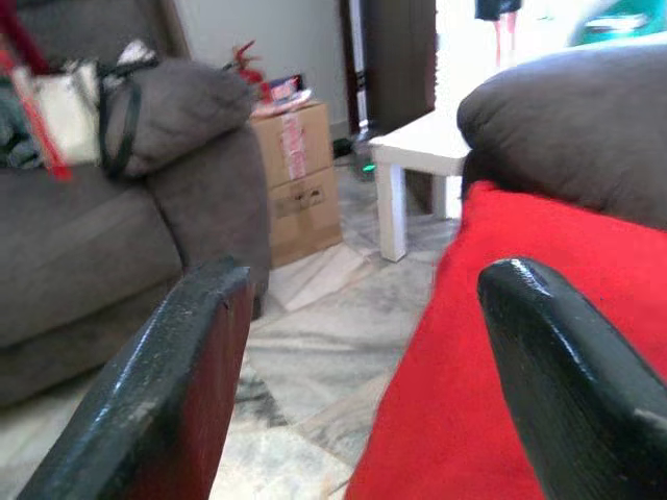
<question>how far away is the point at 156,364 from the camera in this shot
(a) 1 centimeter
(b) 2 centimeters
(c) 6 centimeters
(d) 3 centimeters</question>
<answer>c</answer>
<question>does the pillow at pixel 584,130 sit further than 100 centimeters away from the lens
(a) Yes
(b) No</question>
<answer>b</answer>
<question>What's the depth of the point at 606,272 in this frame?
(a) 19 centimeters
(b) 35 centimeters</question>
<answer>b</answer>
<question>How much distance separates the camera from the point at 552,75?
(a) 48 centimeters
(b) 89 centimeters</question>
<answer>a</answer>
